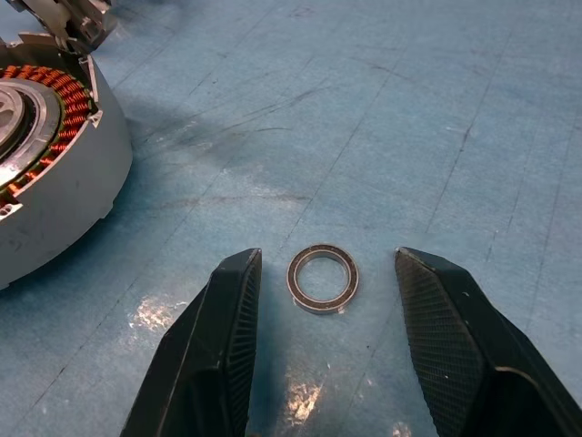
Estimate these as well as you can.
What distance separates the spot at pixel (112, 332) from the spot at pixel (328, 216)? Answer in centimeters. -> Estimated: 7 centimeters.
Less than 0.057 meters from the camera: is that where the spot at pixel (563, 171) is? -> no
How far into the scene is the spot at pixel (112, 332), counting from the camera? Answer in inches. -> The camera is 4 inches from the spot at pixel (112, 332).
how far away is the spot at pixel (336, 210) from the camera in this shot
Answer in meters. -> I'd say 0.12 meters.
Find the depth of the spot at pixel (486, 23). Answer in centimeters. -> Roughly 17 centimeters from the viewpoint.
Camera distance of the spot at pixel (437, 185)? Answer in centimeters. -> I'd estimate 12 centimeters.
